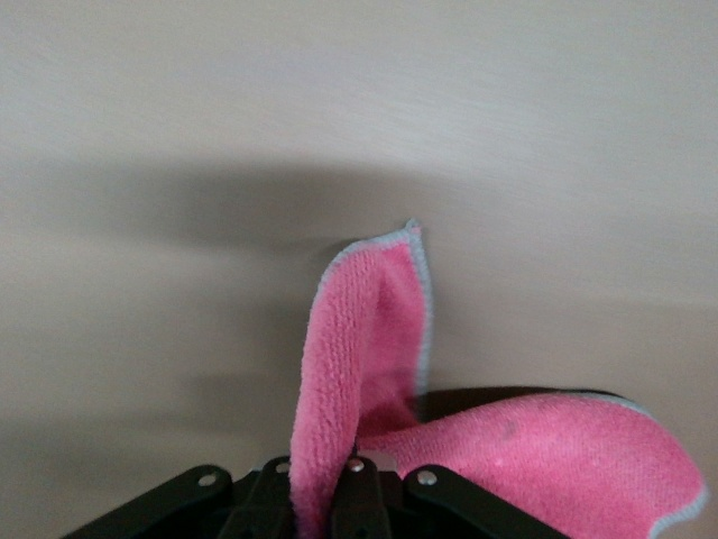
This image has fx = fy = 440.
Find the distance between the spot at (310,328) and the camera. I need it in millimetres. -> 134 mm
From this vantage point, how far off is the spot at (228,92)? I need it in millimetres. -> 153 mm
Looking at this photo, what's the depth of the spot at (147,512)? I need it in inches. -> 3.8 in
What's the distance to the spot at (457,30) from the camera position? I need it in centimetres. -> 14.8 cm
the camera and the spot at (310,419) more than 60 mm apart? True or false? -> True
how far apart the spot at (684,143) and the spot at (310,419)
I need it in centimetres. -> 16.1 cm
